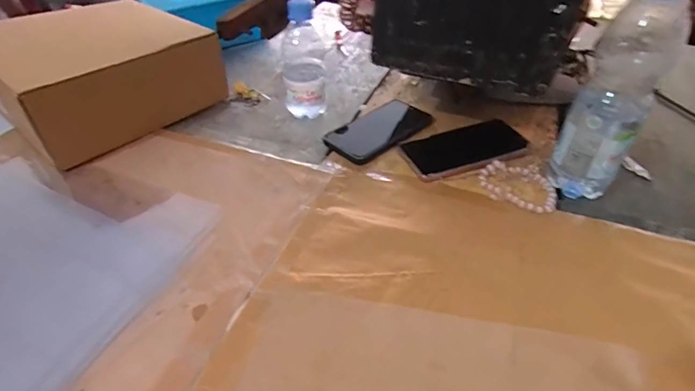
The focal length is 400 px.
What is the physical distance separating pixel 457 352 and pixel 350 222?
167 millimetres

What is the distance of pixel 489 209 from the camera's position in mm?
438

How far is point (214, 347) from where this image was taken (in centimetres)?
32.8

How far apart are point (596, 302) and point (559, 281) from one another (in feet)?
0.110

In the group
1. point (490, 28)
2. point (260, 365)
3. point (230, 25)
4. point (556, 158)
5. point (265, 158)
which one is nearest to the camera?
point (260, 365)

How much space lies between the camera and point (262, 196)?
456 mm

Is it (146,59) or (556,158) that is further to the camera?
(146,59)

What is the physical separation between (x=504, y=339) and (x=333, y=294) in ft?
0.495

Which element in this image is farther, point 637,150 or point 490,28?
point 637,150

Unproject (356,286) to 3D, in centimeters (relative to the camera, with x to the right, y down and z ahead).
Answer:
(0.9, 8.5, 36.9)

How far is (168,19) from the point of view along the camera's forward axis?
75.7 cm

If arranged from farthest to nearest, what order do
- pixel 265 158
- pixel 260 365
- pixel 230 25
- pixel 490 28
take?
pixel 230 25
pixel 265 158
pixel 490 28
pixel 260 365

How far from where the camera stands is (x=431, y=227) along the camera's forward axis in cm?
41.9

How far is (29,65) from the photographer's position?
0.711 m

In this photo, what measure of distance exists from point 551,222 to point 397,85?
0.356m

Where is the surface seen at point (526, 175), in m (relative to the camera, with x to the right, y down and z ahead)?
(0.219, -0.025, 0.487)

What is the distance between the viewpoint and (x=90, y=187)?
491mm

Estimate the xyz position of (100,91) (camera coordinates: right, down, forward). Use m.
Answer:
(-0.309, -0.130, 0.496)

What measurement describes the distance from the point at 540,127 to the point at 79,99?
1.983 ft

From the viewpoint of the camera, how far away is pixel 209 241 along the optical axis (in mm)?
410

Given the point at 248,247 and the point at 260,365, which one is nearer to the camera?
the point at 260,365

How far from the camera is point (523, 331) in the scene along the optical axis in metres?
0.338

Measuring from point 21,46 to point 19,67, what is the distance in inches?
2.25
